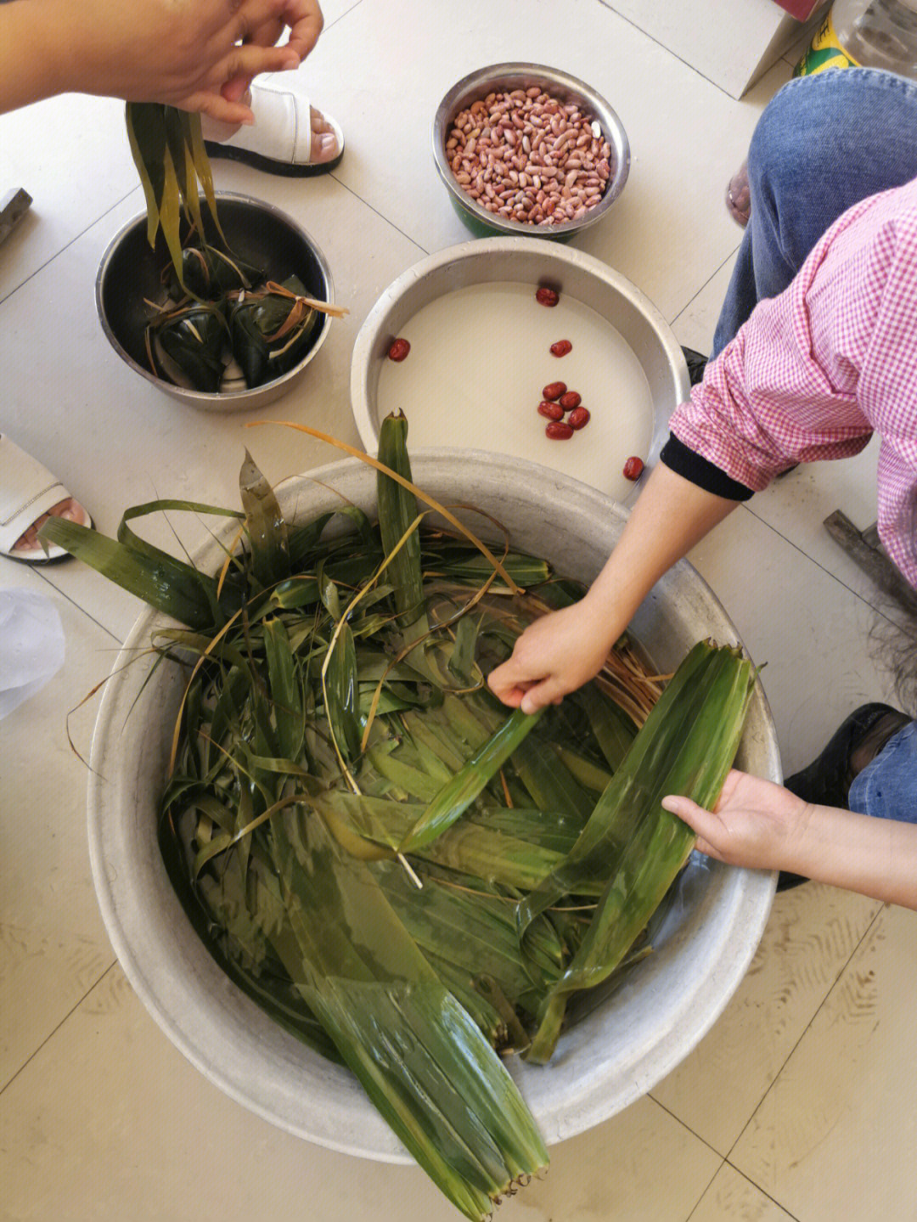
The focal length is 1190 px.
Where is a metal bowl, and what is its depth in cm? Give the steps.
Position in the image: (261, 1041)
Opposite edges: (123, 968), (768, 709)
Size in the image = √((768 - 123)² + (968 - 709)²) = 695 px
Real size ≈ 55.3 cm
Distance from the camera = focal length × real size / size in the image = 1190 × 55.3 / 695 = 94.7 cm
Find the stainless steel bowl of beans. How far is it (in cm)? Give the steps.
Position in the image: (529, 152)
Opposite edges: (434, 120), (624, 181)
Size in the image = √((624 - 434)² + (181 - 120)²) = 200 px
Real size ≈ 22.6 cm
Distance from the camera = focal length × real size / size in the image = 1190 × 22.6 / 200 = 134.5 cm
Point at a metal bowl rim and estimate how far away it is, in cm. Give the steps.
Position in the image: (166, 1005)
Opposite edges: (93, 843), (767, 916)
Size in the image = √((767 - 93)² + (916 - 843)²) = 678 px
Real size ≈ 52.0 cm
Distance from the camera = focal length × real size / size in the image = 1190 × 52.0 / 678 = 91.3 cm
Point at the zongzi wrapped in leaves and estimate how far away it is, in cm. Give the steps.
Position in the image: (271, 329)
Opposite edges: (248, 384), (297, 276)
Size in the image = √((297 - 248)² + (384 - 276)²) = 119 px
Real size ≈ 12.2 cm
Distance from the camera = focal length × real size / size in the image = 1190 × 12.2 / 119 = 122.0 cm
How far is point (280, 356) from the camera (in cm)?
124.7
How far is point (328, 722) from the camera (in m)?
1.02
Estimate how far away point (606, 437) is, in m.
1.33
